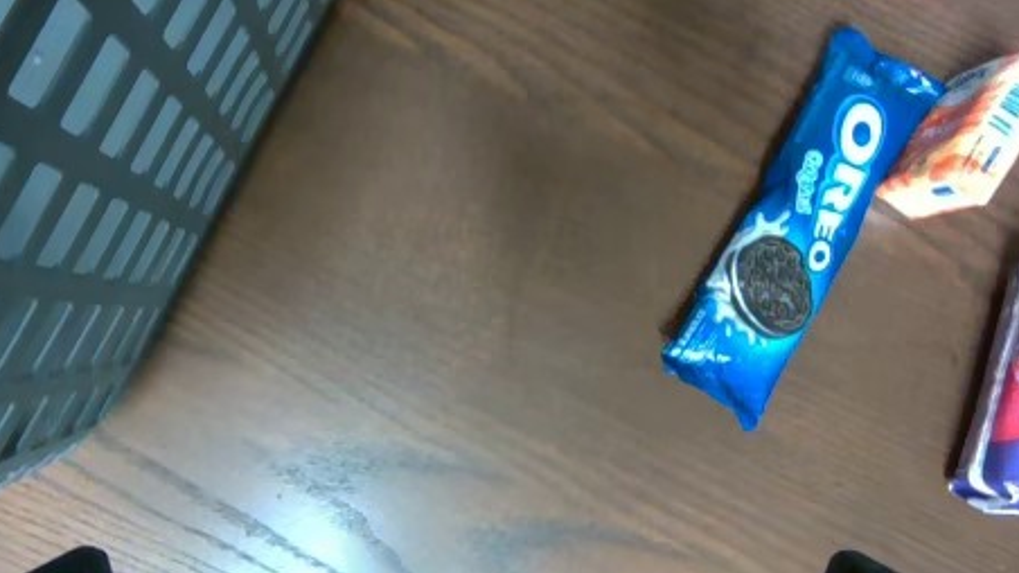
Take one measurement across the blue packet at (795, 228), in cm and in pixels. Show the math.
True size ≈ 19.0 cm
Opposite edges: (703, 392), (890, 59)
Size in the image = sqrt((890 - 703)^2 + (392 - 59)^2) = 382 px
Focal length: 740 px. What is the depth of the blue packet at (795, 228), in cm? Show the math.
Distance = focal length * true size / size in the image = 740 * 19.0 / 382 = 36.8 cm
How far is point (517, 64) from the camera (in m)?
0.376
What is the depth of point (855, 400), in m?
0.370
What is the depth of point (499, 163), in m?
0.374
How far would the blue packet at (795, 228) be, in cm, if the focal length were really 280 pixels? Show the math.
Distance = focal length * true size / size in the image = 280 * 19.0 / 382 = 13.9 cm
